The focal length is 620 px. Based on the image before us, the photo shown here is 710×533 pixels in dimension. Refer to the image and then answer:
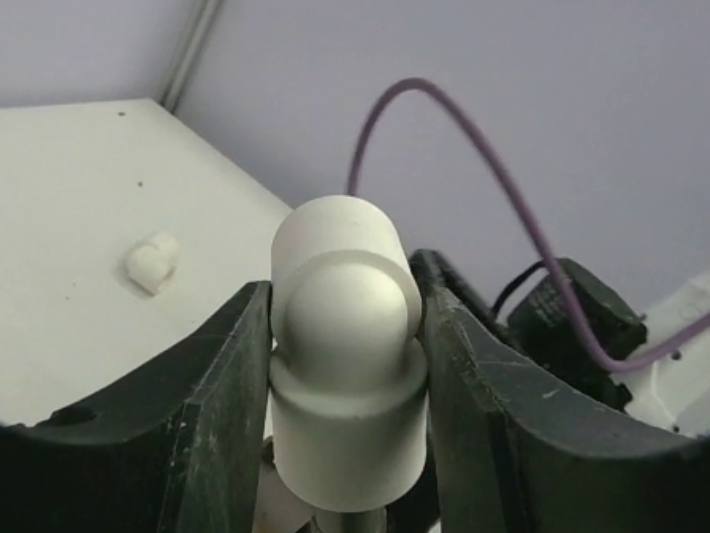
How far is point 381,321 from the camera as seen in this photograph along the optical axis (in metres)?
0.134

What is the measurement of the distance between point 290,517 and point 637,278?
2.068ft

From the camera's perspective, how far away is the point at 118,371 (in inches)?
19.72

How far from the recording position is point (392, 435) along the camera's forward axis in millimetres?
143

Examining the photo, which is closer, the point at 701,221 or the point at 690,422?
the point at 690,422

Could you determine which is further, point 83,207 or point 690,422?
point 83,207

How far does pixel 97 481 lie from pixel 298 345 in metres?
0.087

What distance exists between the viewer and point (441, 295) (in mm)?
135

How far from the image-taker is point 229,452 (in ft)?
0.299

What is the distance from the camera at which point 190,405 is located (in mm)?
80

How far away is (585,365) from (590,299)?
3.9 centimetres

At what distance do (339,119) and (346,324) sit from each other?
0.767 metres

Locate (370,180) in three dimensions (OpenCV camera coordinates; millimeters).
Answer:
(21, -123, 875)

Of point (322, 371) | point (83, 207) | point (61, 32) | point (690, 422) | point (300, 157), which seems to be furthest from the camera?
point (300, 157)

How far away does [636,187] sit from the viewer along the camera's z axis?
29.22 inches

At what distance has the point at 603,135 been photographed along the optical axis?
0.740 metres

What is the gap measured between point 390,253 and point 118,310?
470mm

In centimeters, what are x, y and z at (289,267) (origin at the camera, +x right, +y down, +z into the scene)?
(-1.5, 0.0, 13.7)

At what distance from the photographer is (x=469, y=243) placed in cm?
84.3

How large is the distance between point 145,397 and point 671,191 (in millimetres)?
767

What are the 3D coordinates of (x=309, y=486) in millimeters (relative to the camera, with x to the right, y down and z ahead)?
(-11, 53, 153)

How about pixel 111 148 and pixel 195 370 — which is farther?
pixel 111 148

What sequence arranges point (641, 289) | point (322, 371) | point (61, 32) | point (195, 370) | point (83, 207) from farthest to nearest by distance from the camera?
1. point (641, 289)
2. point (61, 32)
3. point (83, 207)
4. point (322, 371)
5. point (195, 370)
